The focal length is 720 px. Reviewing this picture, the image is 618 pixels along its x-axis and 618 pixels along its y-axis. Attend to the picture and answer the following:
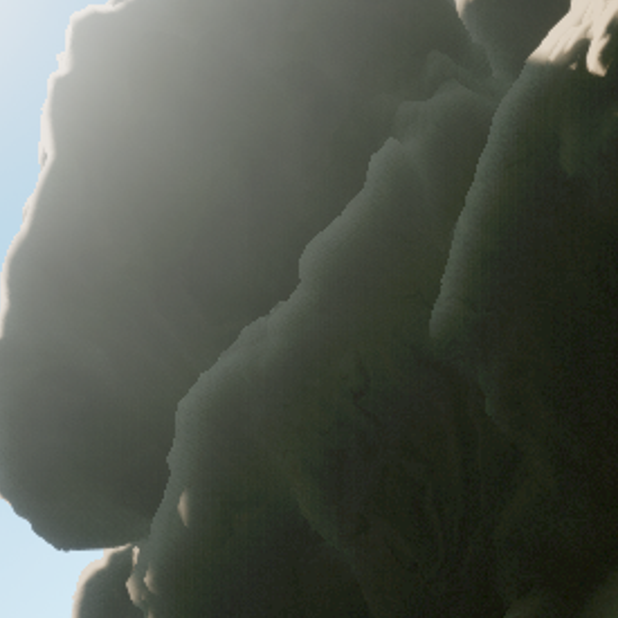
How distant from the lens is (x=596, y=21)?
1843cm

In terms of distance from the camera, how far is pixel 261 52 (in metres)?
44.8

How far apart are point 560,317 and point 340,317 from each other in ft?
26.0

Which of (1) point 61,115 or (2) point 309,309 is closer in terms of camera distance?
(2) point 309,309

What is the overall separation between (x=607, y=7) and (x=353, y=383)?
1332cm

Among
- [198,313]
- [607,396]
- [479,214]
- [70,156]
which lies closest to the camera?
[607,396]

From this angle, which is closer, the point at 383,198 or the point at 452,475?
the point at 452,475

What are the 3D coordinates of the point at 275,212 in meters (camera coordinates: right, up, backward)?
(-1.61, 5.51, -41.44)

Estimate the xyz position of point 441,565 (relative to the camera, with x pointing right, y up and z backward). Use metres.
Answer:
(4.16, -7.83, -22.10)

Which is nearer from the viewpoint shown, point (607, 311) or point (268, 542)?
point (607, 311)

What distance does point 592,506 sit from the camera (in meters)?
19.8

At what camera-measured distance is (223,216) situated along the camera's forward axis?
41.6 meters

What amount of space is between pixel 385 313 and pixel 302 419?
4679 millimetres

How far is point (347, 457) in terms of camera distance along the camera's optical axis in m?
22.5

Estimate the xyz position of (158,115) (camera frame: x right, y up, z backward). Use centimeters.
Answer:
(-787, 1071, -4158)

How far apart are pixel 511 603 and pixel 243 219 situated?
26064 millimetres

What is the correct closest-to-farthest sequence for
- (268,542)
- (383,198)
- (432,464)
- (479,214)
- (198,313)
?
1. (479,214)
2. (432,464)
3. (268,542)
4. (383,198)
5. (198,313)

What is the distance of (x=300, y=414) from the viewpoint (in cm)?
2326

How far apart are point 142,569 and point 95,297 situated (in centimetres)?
2028

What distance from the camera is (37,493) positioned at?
51.4 m

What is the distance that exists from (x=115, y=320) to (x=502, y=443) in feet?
85.5

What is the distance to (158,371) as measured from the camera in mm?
45321

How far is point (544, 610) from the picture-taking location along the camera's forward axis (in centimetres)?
1982
